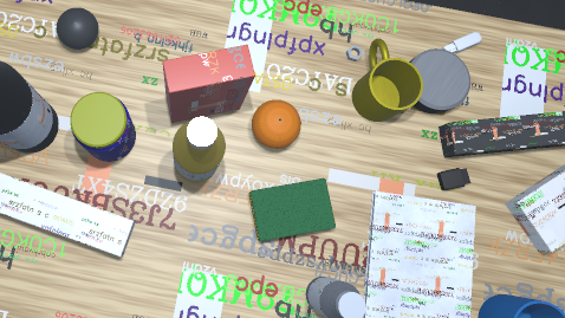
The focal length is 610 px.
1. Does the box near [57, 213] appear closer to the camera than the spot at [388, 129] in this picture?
yes
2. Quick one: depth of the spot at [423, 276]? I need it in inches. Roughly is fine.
about 33 in
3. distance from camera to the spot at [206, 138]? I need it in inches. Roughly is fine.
about 23 in
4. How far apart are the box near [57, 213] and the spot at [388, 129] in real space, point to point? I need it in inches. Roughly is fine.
about 18 in
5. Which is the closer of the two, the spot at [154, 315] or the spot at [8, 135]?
the spot at [8, 135]
